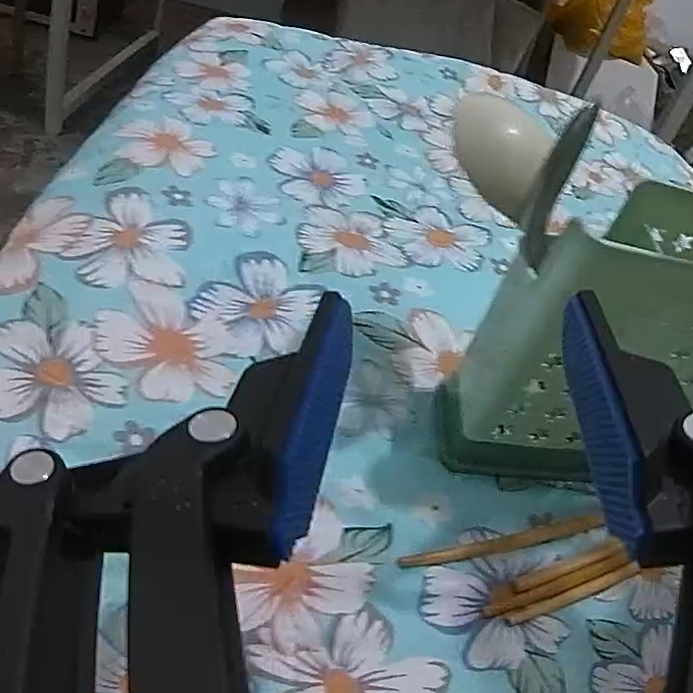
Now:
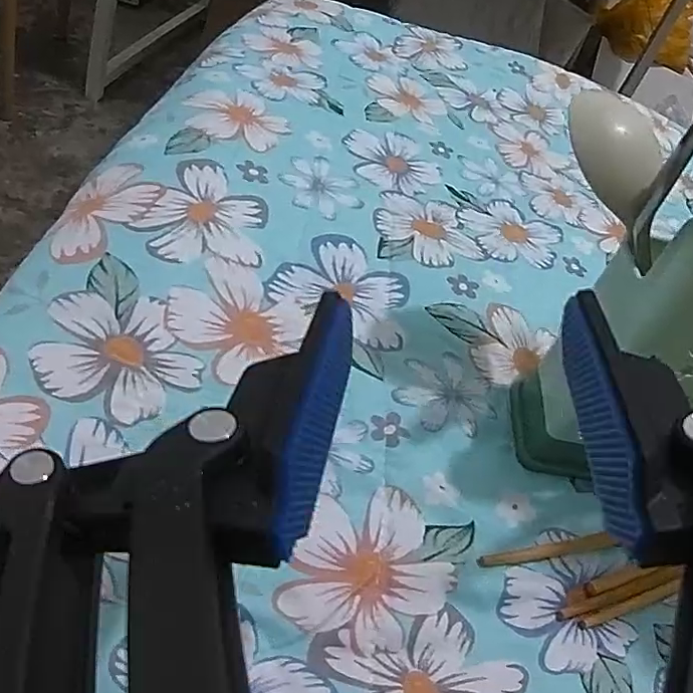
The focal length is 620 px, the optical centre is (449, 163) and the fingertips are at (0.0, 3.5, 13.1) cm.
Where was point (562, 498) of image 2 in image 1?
[484, 498]
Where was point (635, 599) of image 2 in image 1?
[563, 595]
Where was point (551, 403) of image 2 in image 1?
[468, 404]
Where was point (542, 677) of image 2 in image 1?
[466, 674]
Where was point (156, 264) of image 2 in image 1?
[84, 290]
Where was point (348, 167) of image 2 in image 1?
[272, 185]
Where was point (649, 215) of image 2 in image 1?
[536, 216]
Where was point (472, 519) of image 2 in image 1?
[390, 521]
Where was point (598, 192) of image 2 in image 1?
[487, 196]
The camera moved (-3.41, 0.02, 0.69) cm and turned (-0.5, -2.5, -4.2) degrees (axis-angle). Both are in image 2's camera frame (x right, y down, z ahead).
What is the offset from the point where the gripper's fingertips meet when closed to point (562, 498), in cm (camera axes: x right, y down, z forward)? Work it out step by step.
Same point in image 1: (484, 498)
Lens distortion: too large to triangulate
Estimated depth ≈ 24.4 cm
Right of the camera ≈ 5.1 cm
Down from the camera ≈ 14.9 cm
Offset = (right, down, depth) - fingertips = (5.1, 14.9, 24.4) - (0.0, 3.5, 13.1) = (5.1, 11.4, 11.3) cm
If I closed now, would that point be between the fingertips? no
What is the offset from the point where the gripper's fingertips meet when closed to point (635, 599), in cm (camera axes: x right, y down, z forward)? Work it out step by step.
Same point in image 1: (563, 595)
Lens distortion: too large to triangulate
Estimated depth ≈ 20.5 cm
Right of the camera ≈ 7.8 cm
Down from the camera ≈ 18.3 cm
Offset = (right, down, depth) - fingertips = (7.8, 18.3, 20.5) - (0.0, 3.5, 13.1) = (7.8, 14.8, 7.4) cm
If I closed now, would that point be between the fingertips? no
